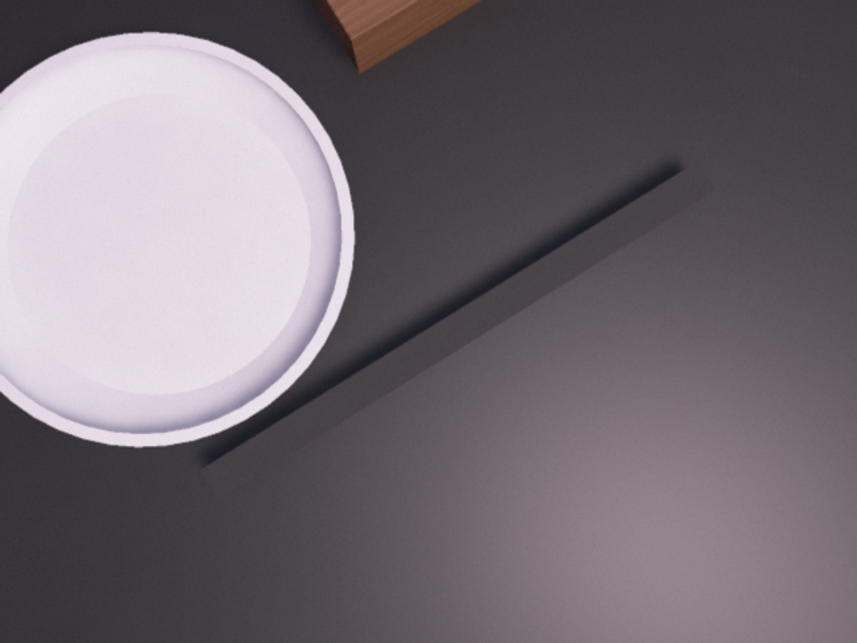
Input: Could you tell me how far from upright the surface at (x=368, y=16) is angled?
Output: ~90 deg
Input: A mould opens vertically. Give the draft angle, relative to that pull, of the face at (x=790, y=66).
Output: ~90 deg
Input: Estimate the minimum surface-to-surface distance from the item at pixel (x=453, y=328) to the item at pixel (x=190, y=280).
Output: ~0.8 centimetres
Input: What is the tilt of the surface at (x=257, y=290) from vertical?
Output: ~90 deg
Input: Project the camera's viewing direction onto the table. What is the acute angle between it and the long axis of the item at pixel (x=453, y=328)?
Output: ~56 deg
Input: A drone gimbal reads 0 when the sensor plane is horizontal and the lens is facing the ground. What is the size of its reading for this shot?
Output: ~3 deg
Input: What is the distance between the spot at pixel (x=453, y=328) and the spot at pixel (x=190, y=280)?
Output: ~11.2 centimetres
